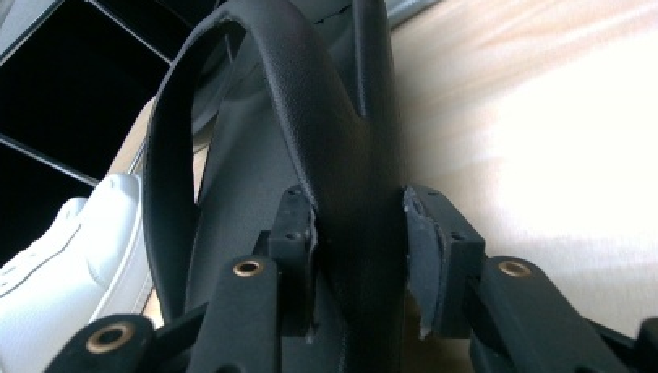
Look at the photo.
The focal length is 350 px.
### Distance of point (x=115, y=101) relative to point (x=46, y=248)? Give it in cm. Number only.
139.7

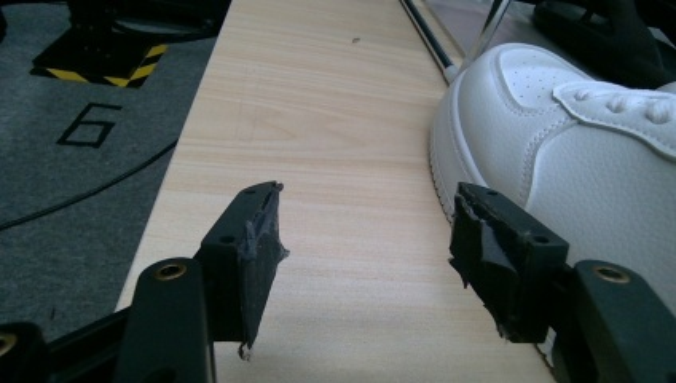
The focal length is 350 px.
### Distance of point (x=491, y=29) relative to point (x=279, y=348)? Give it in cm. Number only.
24.2

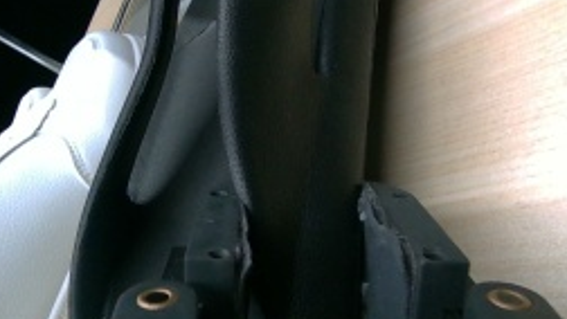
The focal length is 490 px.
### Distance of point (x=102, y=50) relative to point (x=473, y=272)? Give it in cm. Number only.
23.4

